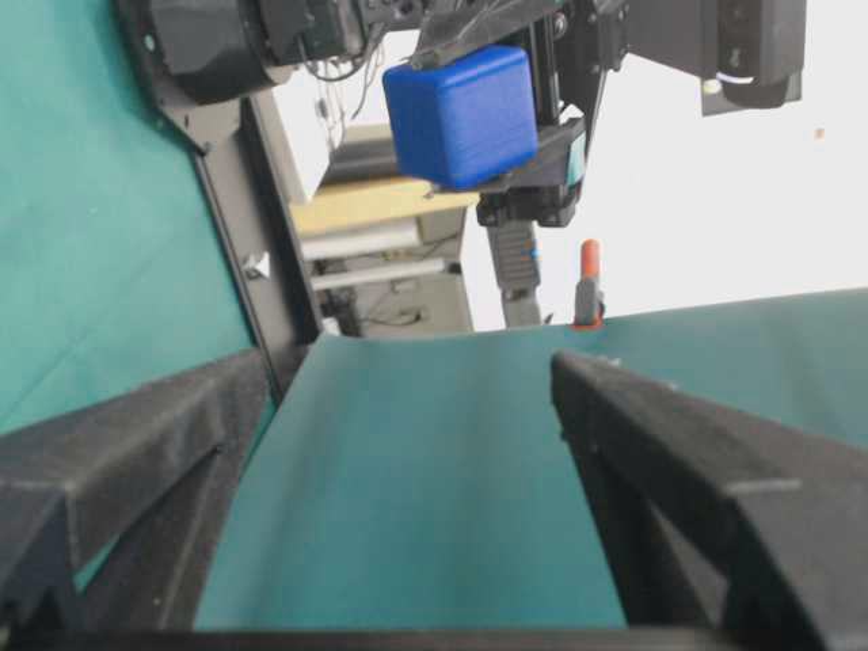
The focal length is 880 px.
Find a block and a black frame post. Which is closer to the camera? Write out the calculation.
Block: at (461, 114), depth ≈ 30.1 cm
Black frame post: at (273, 271), depth ≈ 87.0 cm
Compare the depths: 30.1 < 87.0
Closer to the camera: block
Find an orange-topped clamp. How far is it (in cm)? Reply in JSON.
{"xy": [590, 278], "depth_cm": 91.8}
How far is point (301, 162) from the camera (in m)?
1.056
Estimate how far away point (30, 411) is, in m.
0.517
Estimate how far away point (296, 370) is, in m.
0.904
